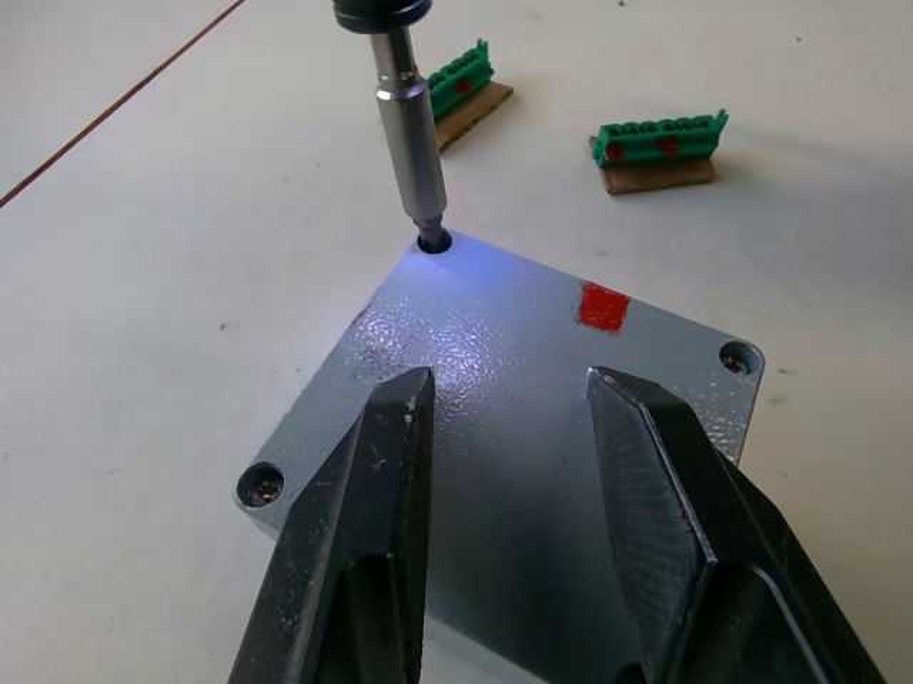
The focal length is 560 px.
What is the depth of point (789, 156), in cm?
22.2
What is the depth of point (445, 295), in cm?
11.5
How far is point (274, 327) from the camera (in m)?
0.176
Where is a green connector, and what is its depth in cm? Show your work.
Position in the image: (671, 138)
Edges: (593, 150), (719, 133)
Span in pixels = √((719 − 593)² + (150 − 133)²) = 127 px
Real span ≈ 4.6 cm
Distance from the camera = focal length × real span ÷ span in pixels = 560 × 4.6 ÷ 127 = 20.3 cm
